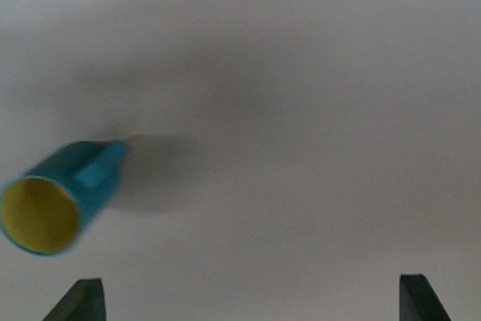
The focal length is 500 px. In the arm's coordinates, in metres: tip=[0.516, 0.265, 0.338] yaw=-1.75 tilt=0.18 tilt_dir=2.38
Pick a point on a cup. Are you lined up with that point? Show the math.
Cup: at (45, 207)
Where the gripper would land: (307, 71)
Offset right in the image ≈ -0.247 m
Offset up in the image ≈ -0.122 m
Image right, in the arm's axes = (cos(yaw), sin(yaw)) = (cos(-1.75), sin(-1.75)) = (-0.178, -0.984)
Image up, in the arm's axes = (-sin(yaw), cos(yaw)) = (0.984, -0.178)
Move = offset right × image right + offset up × image up = -0.247 × (-0.178, -0.984) + (-0.122) × (0.984, -0.178) = (-0.076, 0.265) m
Target = tip + move = (0.516, 0.265) + (-0.076, 0.265) = (0.440, 0.530) m
Distance to move = √((-0.076)² + 0.265²) = 0.276 m
Lined up (within 0.02 m)? 0.276 ≥ 0.02, so no
